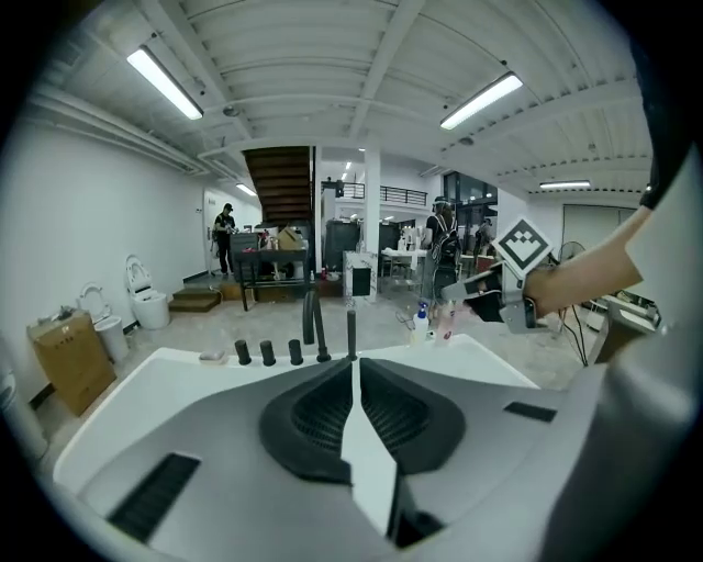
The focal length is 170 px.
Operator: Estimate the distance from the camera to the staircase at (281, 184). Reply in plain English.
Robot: In this image, the depth of the staircase at (281, 184) is roughly 3.11 m.
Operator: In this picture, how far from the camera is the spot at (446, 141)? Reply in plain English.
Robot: The distance from the camera to the spot at (446, 141) is 2.12 m.
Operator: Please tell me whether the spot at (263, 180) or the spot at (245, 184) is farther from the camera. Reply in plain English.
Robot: Between the spot at (263, 180) and the spot at (245, 184), the more distant from the lens is the spot at (245, 184).
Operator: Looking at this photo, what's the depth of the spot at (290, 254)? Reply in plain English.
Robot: The spot at (290, 254) lies at roughly 2.08 m from the camera.
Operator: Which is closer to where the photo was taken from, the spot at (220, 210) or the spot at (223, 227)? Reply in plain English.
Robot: Checking the spot at (220, 210) against the spot at (223, 227), the one with less depth is the spot at (223, 227).
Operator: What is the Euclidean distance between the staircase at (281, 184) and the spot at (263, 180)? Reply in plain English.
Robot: The Euclidean distance from the staircase at (281, 184) to the spot at (263, 180) measures 0.42 m.
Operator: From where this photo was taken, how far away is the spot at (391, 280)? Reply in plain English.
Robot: The spot at (391, 280) lies at roughly 3.09 m from the camera.
